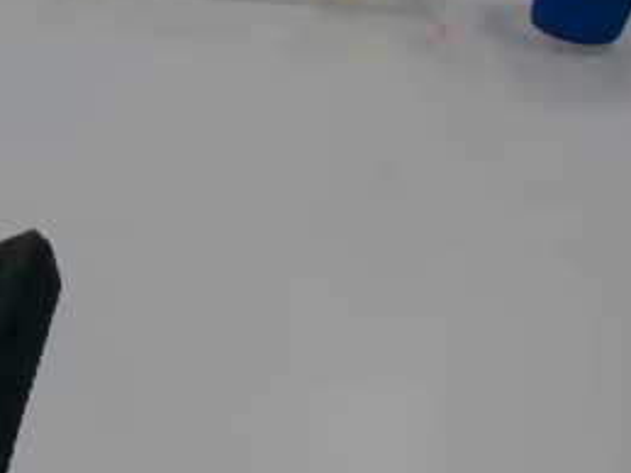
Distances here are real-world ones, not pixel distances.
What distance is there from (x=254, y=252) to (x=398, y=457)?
113 mm

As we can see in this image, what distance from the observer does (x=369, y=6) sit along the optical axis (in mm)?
528

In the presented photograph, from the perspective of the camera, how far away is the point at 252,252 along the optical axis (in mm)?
334

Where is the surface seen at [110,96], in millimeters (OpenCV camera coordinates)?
(-108, -73, 419)

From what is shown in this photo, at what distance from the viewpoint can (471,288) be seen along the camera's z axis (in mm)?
328

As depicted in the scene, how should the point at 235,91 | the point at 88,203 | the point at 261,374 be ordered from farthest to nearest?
the point at 235,91 → the point at 88,203 → the point at 261,374

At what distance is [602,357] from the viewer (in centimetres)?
30.5

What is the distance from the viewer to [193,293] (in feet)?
1.02

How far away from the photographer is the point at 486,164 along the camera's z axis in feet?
1.32

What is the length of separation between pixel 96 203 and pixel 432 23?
0.27 m

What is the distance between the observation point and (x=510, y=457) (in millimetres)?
264

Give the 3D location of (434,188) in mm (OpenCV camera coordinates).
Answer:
(57, -22, 381)

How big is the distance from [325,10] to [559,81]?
0.15m

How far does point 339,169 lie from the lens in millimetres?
387

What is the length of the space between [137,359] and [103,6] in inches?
11.60

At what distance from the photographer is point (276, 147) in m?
0.40

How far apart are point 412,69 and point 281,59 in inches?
3.04

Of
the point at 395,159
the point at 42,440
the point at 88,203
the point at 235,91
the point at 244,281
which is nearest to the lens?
the point at 42,440

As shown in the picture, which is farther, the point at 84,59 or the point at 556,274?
the point at 84,59

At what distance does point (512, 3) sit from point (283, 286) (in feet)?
1.10

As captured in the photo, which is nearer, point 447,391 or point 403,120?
point 447,391

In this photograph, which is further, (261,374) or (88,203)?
(88,203)

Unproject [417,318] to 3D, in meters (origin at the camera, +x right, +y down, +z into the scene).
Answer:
(0.040, 0.033, 0.312)
